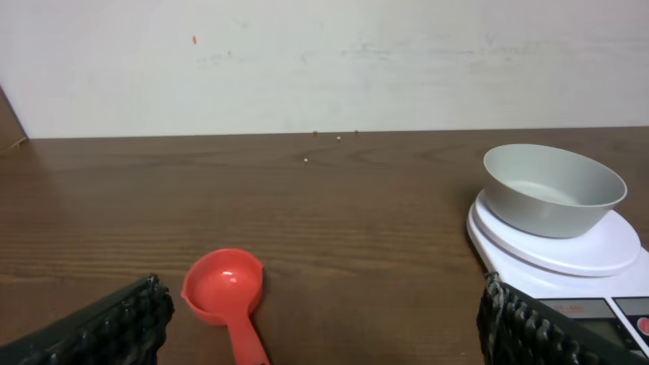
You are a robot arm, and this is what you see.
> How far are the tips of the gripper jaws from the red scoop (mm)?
226 mm
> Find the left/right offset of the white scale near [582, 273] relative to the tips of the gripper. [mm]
214 mm right
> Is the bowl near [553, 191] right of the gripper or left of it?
Right
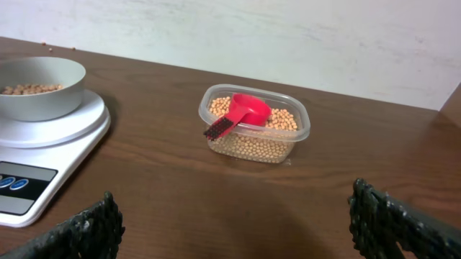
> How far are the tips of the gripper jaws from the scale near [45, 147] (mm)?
297 mm
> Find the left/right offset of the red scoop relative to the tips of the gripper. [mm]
29 mm right
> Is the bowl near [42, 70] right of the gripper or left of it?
Left
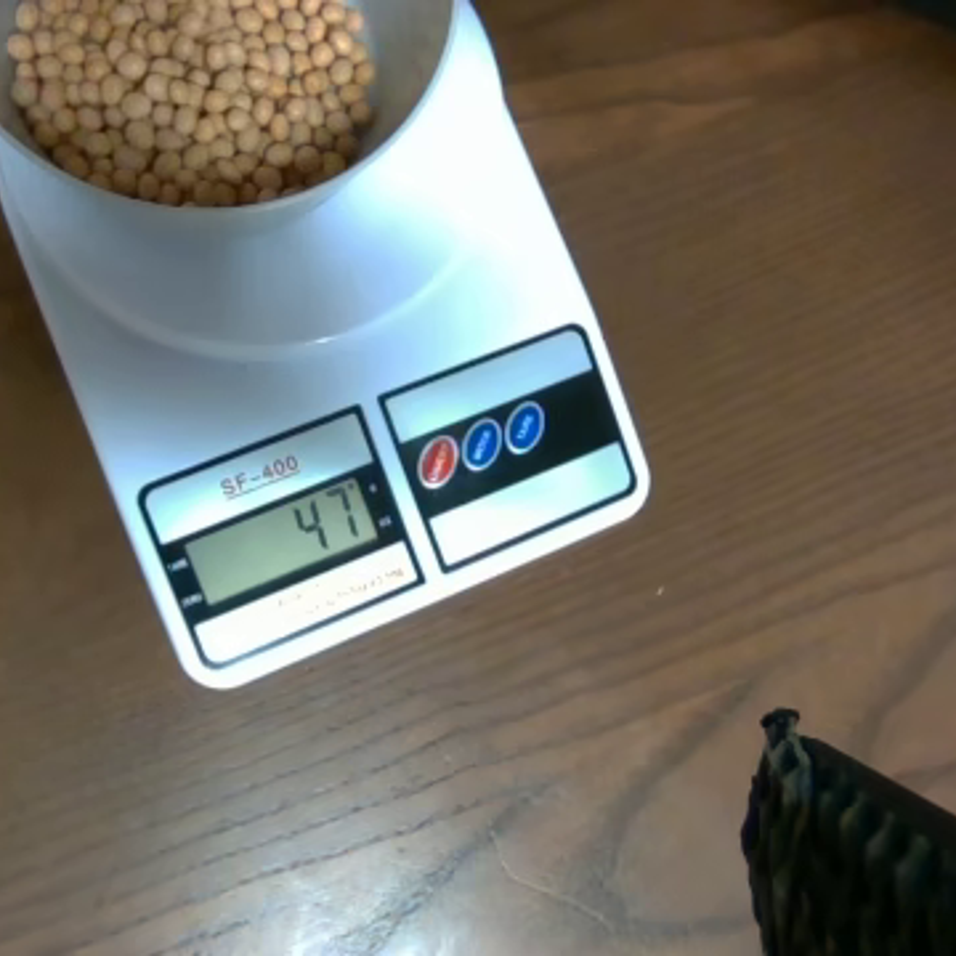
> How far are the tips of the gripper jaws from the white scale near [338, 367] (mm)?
167 mm
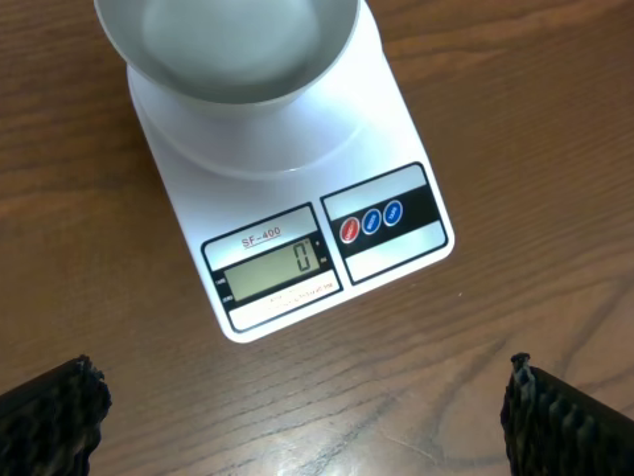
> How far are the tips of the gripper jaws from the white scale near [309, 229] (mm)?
159 mm
